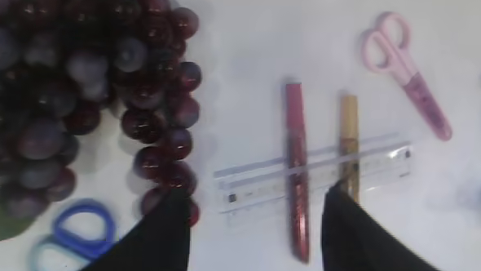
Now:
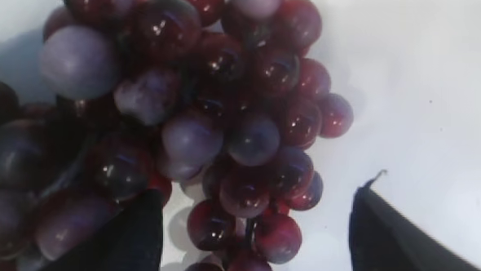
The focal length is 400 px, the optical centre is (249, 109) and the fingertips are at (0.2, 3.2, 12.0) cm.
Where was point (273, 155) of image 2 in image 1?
[146, 57]
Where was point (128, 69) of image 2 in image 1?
[24, 40]
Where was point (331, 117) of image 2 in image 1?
[177, 22]
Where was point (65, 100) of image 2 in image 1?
[0, 73]
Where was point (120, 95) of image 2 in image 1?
[26, 56]
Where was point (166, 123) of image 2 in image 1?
[64, 62]
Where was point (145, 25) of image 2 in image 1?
[22, 11]
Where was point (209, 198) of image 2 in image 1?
[129, 109]
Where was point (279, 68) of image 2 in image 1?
[124, 5]
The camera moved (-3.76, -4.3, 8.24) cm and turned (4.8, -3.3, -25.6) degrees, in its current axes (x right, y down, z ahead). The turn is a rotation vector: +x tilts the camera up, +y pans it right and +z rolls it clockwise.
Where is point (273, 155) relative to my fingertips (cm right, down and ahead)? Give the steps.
Match in image 1: (146, 57)
Lens distortion: small
Without the rotation = (146, 57) rotated by (-4.8, 3.3, 25.6) degrees = (195, 57)
Disparity in y = 57 - 155 = -98 px
Pixels from centre = 57 - 109 = -52 px
Depth = (focal length · move down - pixels from centre · move ahead) / disparity = (400 · (-4.3) - (-52) · 8.24) / (-98) = (-1720 - (-428.48)) / (-98) = -1291.52 / (-98) = 13.2 cm
Right of the camera = (x - centre x) · depth / focal length = (273 - 249) · 13.2 / 400 = 0.8 cm
Down from the camera = (y - centre y) · depth / focal length = (155 - 109) · 13.2 / 400 = 1.5 cm
From the fingertips = (right, down, depth) - fingertips = (0.8, 1.5, 13.2) - (0.2, 3.2, 12.0) = (0.6, -1.7, 1.2) cm
Between the fingers? no
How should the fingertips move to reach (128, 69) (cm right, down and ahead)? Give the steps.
Match in image 1: (24, 40)
Lens distortion: small
Without the rotation = (24, 40) rotated by (-4.8, 3.3, 25.6) degrees = (99, -7)
Disparity in y = -7 - 69 = -76 px
Pixels from centre = -7 - 109 = -116 px
Depth = (focal length · move down - pixels from centre · move ahead) / disparity = (400 · (-4.3) - (-116) · 8.24) / (-76) = (-1720 - (-955.84)) / (-76) = -764.16 / (-76) = 10.1 cm
Right of the camera = (x - centre x) · depth / focal length = (128 - 249) · 10.1 / 400 = -3.1 cm
Down from the camera = (y - centre y) · depth / focal length = (69 - 109) · 10.1 / 400 = -1.0 cm
From the fingertips = (right, down, depth) - fingertips = (-3.1, -1.0, 10.1) - (0.2, 3.2, 12.0) = (-3.3, -4.2, -1.9) cm
Between the fingers? no
